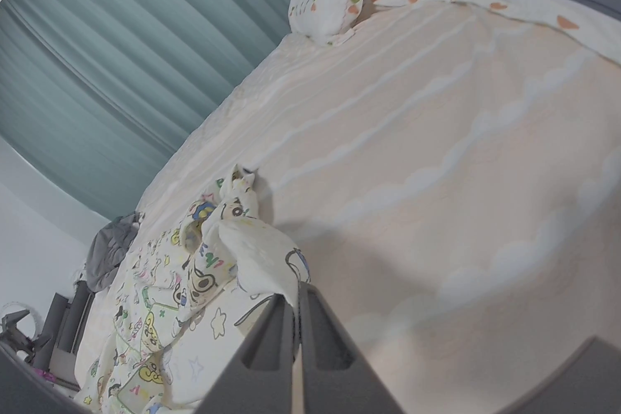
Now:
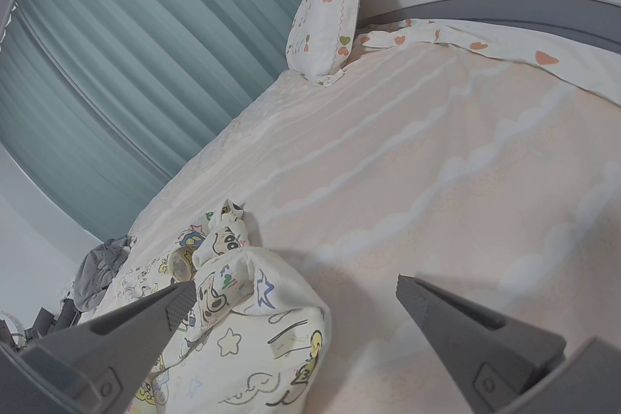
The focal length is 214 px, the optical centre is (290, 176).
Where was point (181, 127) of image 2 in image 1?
[183, 100]
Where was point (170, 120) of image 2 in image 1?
[171, 93]
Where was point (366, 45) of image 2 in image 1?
[377, 3]
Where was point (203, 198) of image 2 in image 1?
[211, 167]
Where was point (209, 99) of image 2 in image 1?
[209, 68]
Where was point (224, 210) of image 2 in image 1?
[235, 176]
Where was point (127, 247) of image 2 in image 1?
[136, 223]
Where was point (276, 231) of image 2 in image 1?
[296, 192]
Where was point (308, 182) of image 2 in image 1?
[326, 140]
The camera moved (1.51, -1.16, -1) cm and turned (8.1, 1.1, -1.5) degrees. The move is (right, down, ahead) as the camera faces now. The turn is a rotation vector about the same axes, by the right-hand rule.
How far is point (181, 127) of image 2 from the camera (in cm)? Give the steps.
Match in image 1: (183, 100)
Lens distortion: too large to triangulate
Estimated depth ≈ 151.0 cm
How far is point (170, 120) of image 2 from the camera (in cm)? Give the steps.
Match in image 1: (171, 93)
Lens distortion: too large to triangulate
Estimated depth ≈ 146.8 cm
